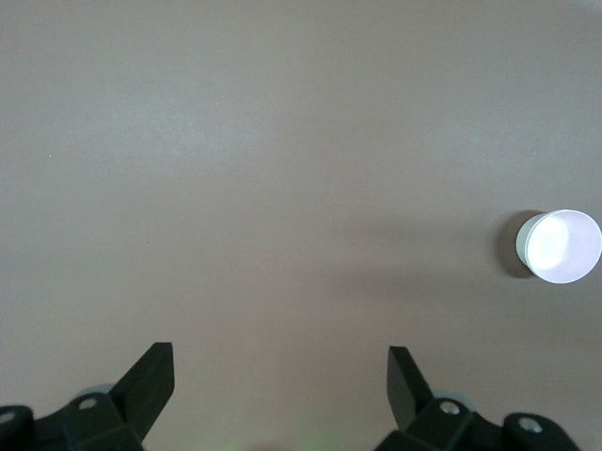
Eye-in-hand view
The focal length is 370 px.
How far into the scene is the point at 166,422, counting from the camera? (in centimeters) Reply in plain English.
The distance between the lens and the point at 166,422 is 66.4 cm.
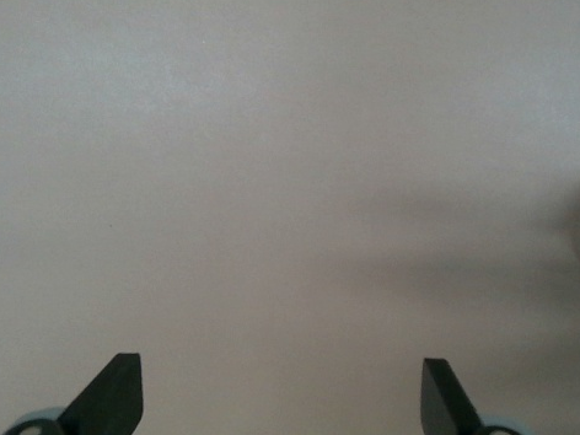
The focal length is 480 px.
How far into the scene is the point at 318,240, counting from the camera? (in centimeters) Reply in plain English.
The distance between the lens and the point at 318,240 is 61.4 cm.
